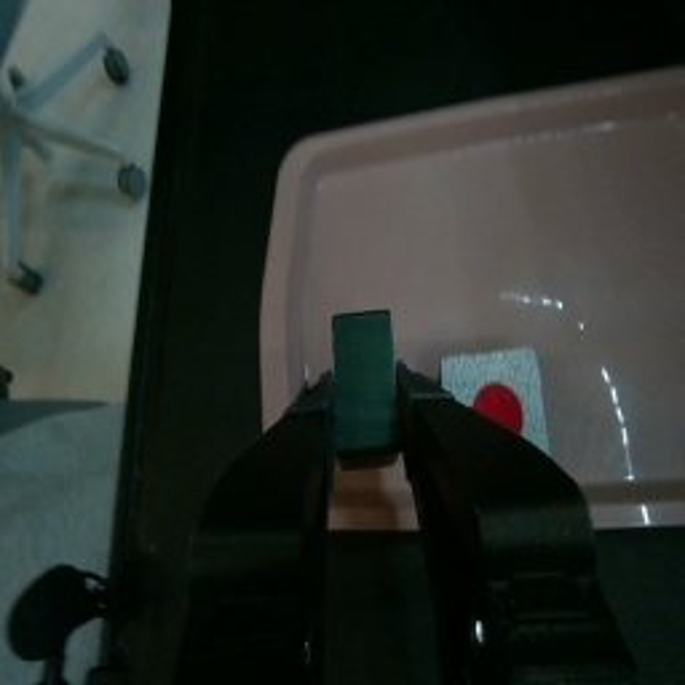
The distance from the camera to the spot at 632,493 is 163 millimetres.
Measured from the camera, the spot at 191,202 is 255 millimetres away.
The difference in camera distance, the spot at 362,89 minus the spot at 140,579, is 59 millimetres.
From the viewpoint of this photo, the spot at 491,375 is 168 millimetres away.
